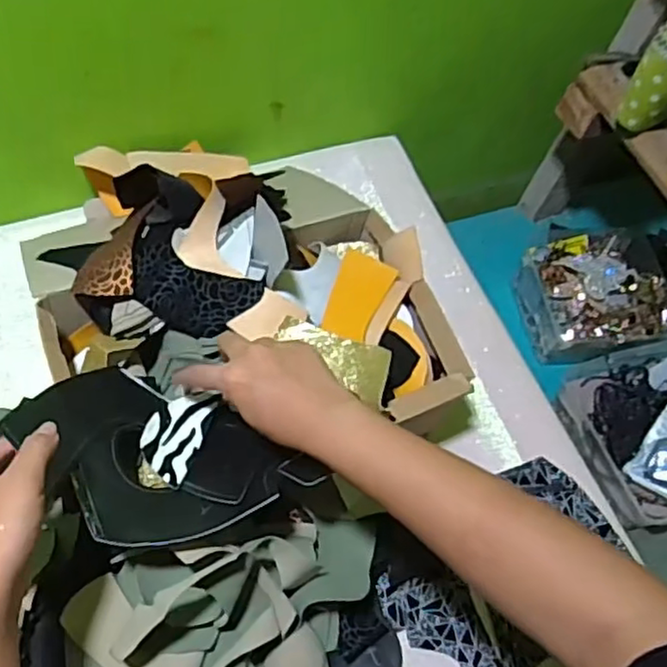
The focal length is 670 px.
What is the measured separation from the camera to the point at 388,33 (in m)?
0.736

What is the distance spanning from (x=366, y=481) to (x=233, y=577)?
122 mm

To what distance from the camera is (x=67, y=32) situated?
0.601 metres

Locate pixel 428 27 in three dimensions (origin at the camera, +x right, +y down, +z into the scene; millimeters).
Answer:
(86, -294, 754)

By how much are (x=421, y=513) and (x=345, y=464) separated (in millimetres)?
56

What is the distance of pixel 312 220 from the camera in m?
0.630

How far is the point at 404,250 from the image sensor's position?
2.062 feet

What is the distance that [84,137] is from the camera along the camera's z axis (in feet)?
2.208

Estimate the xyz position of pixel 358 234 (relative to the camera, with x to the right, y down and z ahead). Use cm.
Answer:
(1.9, -8.7, 66.8)

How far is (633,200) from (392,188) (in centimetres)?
42.0

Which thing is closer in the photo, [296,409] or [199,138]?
[296,409]

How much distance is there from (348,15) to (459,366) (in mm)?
349

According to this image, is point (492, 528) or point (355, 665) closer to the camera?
point (492, 528)

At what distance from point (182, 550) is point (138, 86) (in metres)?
0.441

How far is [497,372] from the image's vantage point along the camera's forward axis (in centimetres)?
70.4

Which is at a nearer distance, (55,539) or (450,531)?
(450,531)

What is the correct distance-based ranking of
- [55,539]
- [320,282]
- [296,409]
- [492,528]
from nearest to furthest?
1. [492,528]
2. [296,409]
3. [55,539]
4. [320,282]

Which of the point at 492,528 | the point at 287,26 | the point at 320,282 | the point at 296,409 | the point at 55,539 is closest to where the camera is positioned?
the point at 492,528

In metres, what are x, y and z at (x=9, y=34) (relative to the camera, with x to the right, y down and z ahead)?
(-0.277, -0.248, 0.582)

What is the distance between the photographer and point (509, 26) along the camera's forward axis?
80.5cm

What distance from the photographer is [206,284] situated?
0.563 meters

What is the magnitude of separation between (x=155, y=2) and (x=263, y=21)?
0.325ft

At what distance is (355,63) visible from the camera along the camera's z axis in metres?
0.752
